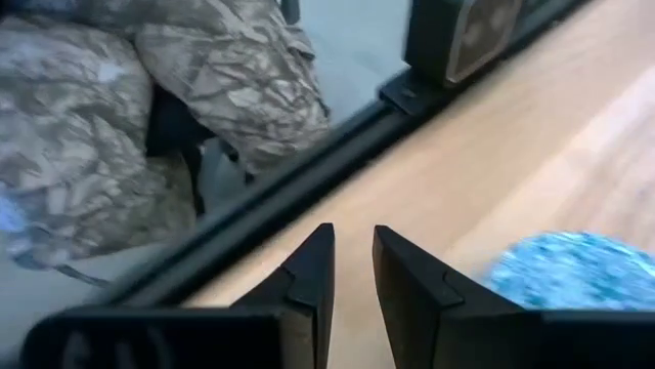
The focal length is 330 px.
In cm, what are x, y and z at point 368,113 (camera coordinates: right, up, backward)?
(2.0, 3.3, -15.5)

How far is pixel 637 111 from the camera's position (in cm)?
15.3

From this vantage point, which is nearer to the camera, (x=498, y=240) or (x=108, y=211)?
(x=498, y=240)

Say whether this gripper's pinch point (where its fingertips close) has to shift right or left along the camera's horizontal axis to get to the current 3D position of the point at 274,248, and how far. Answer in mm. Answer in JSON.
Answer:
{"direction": "left", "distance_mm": 31}

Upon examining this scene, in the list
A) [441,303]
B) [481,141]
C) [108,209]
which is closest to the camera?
[441,303]

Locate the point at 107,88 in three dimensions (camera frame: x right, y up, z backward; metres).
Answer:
(-0.344, 0.150, -0.519)

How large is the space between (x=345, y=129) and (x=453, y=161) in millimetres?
50

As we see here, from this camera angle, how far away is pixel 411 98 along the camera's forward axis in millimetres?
153

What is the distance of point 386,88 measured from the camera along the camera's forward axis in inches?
6.24

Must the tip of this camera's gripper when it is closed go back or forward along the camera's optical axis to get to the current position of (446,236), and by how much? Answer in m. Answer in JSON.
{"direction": "forward", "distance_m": 0.021}

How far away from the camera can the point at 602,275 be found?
11.3cm

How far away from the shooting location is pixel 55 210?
1.387 feet

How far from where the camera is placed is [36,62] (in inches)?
18.57

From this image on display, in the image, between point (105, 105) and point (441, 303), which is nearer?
point (441, 303)

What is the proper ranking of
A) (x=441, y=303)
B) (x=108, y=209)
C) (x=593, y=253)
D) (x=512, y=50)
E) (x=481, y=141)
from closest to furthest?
(x=441, y=303)
(x=593, y=253)
(x=481, y=141)
(x=512, y=50)
(x=108, y=209)

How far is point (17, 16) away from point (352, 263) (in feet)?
2.105

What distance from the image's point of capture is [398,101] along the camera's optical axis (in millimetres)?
154

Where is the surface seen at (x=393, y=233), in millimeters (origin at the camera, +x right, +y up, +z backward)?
(20, -14, -98)

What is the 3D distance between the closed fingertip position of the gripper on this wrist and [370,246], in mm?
23

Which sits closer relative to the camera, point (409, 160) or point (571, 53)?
point (409, 160)

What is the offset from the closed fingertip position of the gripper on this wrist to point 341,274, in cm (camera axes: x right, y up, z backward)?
(-0.5, -1.5, -1.6)

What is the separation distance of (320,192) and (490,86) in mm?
102

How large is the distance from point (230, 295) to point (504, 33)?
16.0 cm

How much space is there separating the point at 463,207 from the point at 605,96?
0.097m

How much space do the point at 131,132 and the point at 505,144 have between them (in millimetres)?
550

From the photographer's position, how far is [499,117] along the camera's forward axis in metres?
0.156

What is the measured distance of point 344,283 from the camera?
0.124 meters
